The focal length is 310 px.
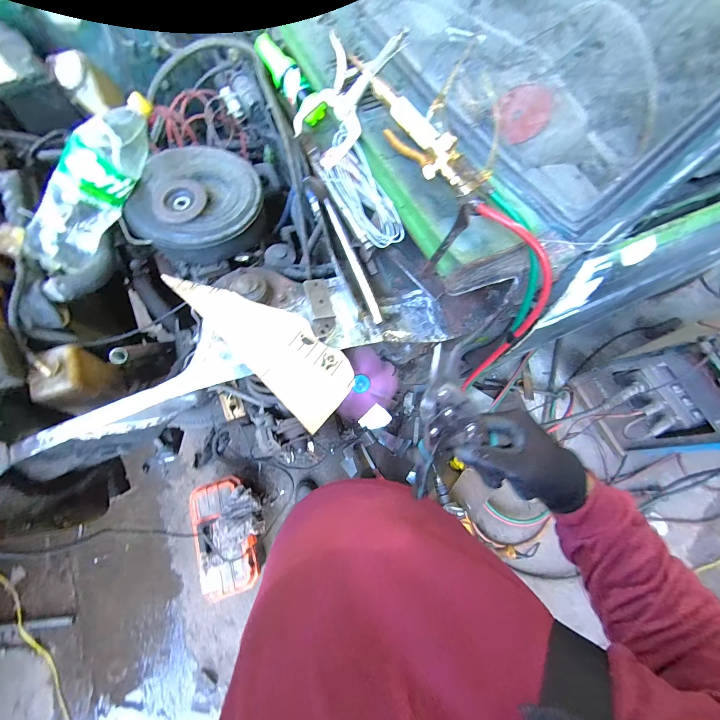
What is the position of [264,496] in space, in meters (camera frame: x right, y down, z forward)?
(-0.424, 0.607, 1.377)

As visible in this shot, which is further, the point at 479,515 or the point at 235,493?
the point at 479,515

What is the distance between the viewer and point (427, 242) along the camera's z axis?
54.0 centimetres

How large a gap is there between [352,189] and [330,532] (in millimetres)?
563

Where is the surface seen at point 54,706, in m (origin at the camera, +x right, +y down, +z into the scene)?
(-1.113, 1.265, 1.132)

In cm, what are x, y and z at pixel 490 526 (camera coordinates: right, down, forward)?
(59.2, 75.6, 140.8)

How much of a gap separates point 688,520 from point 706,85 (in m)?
1.946

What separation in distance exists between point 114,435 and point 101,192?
1.405 feet

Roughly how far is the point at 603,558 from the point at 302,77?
94.4 cm

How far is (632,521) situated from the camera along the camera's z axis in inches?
12.17

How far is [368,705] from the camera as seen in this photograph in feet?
0.622

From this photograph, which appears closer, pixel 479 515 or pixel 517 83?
pixel 517 83

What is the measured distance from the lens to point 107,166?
0.521 m

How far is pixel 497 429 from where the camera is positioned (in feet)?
1.111

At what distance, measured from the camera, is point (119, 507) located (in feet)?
4.413

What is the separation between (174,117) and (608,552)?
1.145 meters

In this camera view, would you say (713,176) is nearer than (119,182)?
No

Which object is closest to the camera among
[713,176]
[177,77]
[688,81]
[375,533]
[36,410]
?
[375,533]

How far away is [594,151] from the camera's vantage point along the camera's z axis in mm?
490

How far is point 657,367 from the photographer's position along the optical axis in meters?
1.151

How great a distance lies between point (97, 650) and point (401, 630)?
1.697 m

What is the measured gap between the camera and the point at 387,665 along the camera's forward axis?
0.688ft

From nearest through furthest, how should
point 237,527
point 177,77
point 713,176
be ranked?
point 177,77 < point 237,527 < point 713,176
